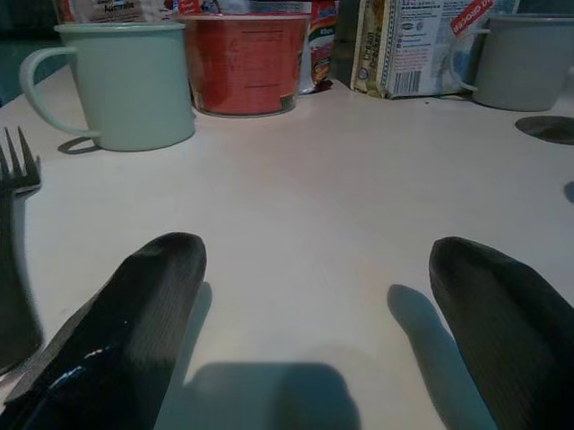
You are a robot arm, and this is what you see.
- between the point at column 483, row 104 and the point at column 53, row 169 which is further from camera
Answer in a sentence.
- Comparing the point at column 53, row 169 and the point at column 483, row 104, the more distant object is the point at column 483, row 104.
- Please determine how far apart the point at column 146, row 53 and the point at column 176, row 115 are. Answer in a sentence.
- Going straight from the point at column 146, row 53 to the point at column 176, row 115 covers 48 millimeters.
- If I drew a straight line from the point at column 311, row 241 to the point at column 53, row 169, how long would it be? Reply in plain English.
- Straight-line distance, the point at column 311, row 241 to the point at column 53, row 169: 186 millimeters.
- Which is at less depth: the point at column 311, row 241 or the point at column 176, row 115? Answer in a sentence.
- Between the point at column 311, row 241 and the point at column 176, row 115, the lens is nearest to the point at column 311, row 241.
- Looking at this photo, is the point at column 146, row 53 or the point at column 18, row 303 farther from where the picture was taken? Answer in a sentence.
- Of the point at column 146, row 53 and the point at column 18, row 303, the more remote from the camera is the point at column 146, row 53.
- How far off is the point at column 199, row 52 from whoever took this picture? Answer in a sentence.
- From the lens, the point at column 199, row 52 is about 325 millimeters away.
